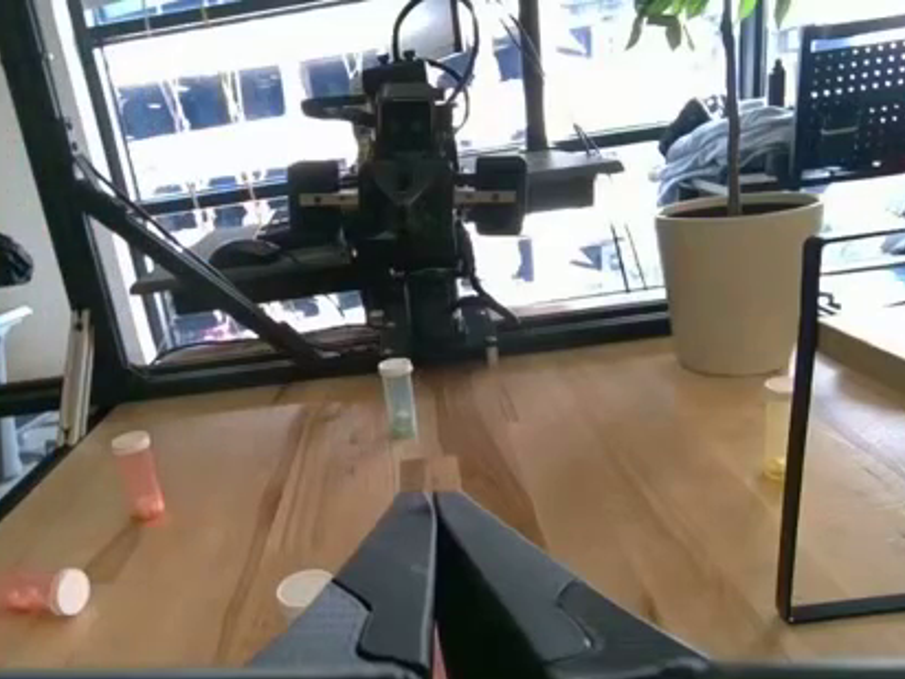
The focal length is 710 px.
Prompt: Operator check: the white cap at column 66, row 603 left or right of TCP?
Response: left

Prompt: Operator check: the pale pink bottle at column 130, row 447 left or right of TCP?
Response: left

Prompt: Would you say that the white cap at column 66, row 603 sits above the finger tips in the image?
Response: no

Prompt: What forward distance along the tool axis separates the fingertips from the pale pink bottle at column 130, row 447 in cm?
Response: 36.1 centimetres

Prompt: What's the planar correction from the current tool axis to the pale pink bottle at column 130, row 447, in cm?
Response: 18.2 centimetres left, then 15.3 centimetres down

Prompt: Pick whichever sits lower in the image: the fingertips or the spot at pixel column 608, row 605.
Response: the spot at pixel column 608, row 605

